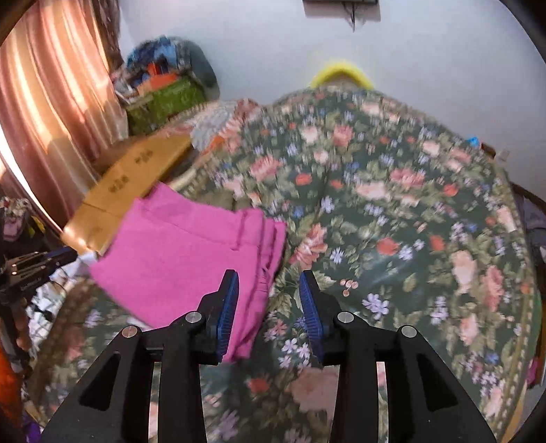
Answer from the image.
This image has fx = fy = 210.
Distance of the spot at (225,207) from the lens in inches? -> 11.3
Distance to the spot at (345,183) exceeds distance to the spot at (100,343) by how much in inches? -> 5.0
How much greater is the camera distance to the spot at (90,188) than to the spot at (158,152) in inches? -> 17.9
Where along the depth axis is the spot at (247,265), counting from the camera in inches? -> 8.2
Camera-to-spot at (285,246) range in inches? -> 10.6
